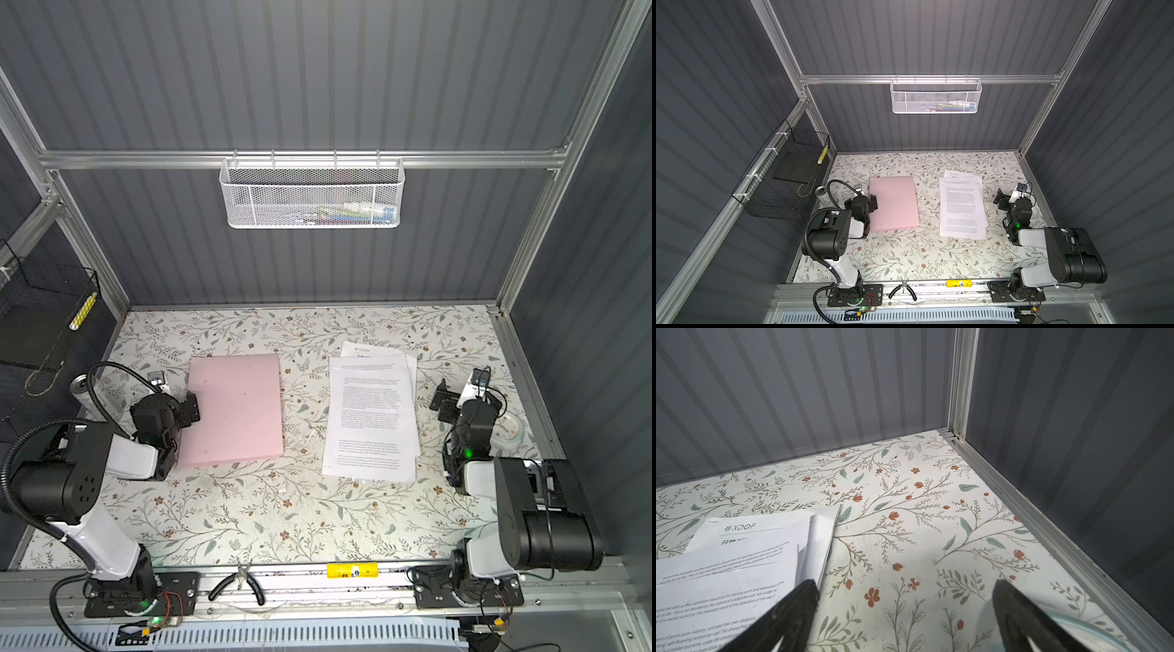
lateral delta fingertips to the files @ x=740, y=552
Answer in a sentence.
Measured sideways from the fingers, the position of the files @ x=740, y=552 is 8.7 inches to the left.
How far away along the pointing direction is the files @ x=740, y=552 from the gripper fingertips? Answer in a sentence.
Moving straight along its axis, the tool tip reaches the level of the files @ x=740, y=552 after 4.8 inches.
